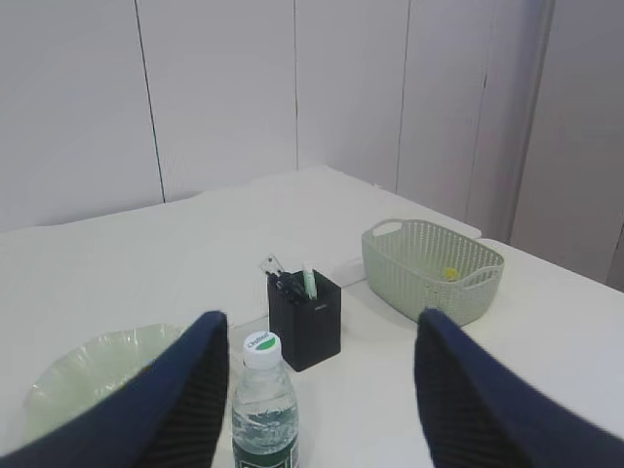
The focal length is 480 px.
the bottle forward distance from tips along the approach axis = 22.4 centimetres.
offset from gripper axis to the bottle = Left: 4.6 centimetres, then down: 22.8 centimetres.
